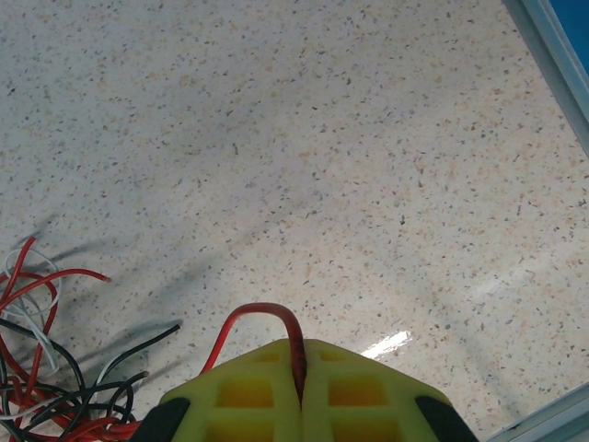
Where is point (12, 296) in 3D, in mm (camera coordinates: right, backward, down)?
(-182, -229, 46)

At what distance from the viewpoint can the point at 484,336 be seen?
0.238 metres

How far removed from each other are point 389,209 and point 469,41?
123 mm

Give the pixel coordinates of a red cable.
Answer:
[261,308]

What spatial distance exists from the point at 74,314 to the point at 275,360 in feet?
0.704

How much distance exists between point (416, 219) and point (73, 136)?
233mm

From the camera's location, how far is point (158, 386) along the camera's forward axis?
237mm

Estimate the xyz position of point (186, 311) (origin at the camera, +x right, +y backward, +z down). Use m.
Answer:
(-0.072, -0.237, 0.057)

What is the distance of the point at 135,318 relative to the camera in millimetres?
237

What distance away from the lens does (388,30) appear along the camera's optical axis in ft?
0.773

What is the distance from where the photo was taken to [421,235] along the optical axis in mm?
237

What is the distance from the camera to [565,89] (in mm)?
243

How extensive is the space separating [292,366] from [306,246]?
163mm

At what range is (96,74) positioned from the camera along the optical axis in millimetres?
235

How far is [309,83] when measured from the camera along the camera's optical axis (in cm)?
23.6
